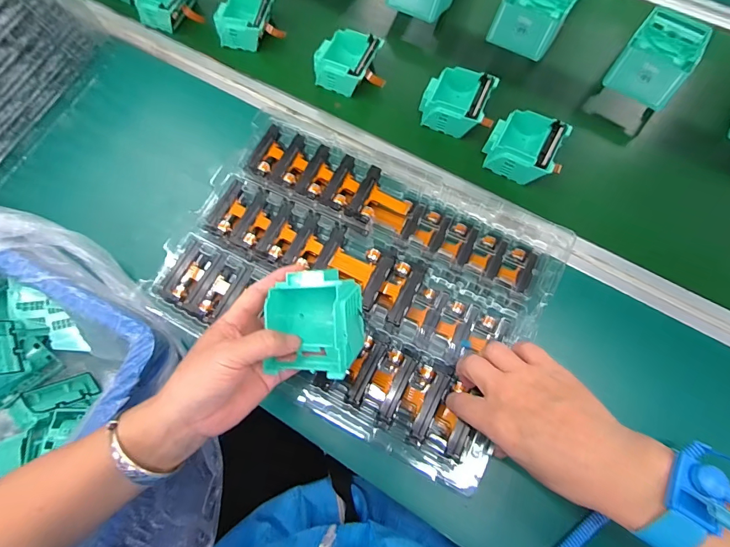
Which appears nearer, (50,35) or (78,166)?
(50,35)

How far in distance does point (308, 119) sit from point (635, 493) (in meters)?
0.501

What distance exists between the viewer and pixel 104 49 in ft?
1.821

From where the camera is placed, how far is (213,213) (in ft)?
1.418

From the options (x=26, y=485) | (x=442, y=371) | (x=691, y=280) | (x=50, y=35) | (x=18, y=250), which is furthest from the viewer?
(x=691, y=280)

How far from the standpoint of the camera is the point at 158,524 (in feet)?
1.368

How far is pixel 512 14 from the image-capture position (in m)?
0.501

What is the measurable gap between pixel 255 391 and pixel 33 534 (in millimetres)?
159

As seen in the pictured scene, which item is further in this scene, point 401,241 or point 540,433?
point 401,241

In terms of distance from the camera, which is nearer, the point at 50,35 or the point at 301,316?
the point at 301,316

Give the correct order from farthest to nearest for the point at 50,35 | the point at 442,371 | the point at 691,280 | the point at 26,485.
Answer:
the point at 691,280 → the point at 50,35 → the point at 442,371 → the point at 26,485

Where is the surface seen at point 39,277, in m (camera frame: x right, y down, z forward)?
(-0.332, 0.004, 0.396)

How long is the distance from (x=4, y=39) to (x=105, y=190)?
0.198m

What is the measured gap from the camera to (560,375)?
0.291 metres

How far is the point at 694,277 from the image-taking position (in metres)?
0.680

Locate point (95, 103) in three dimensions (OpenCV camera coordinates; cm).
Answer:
(-38.4, -24.2, 55.3)

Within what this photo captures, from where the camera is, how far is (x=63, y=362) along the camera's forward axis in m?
0.507

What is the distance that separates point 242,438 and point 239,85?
568mm

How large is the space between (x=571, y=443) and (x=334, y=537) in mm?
196

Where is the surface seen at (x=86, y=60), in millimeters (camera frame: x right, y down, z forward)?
(-391, -299, 545)

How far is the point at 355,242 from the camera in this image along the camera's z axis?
0.440 m

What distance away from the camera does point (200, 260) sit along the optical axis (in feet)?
1.396

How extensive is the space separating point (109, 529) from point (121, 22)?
632 millimetres
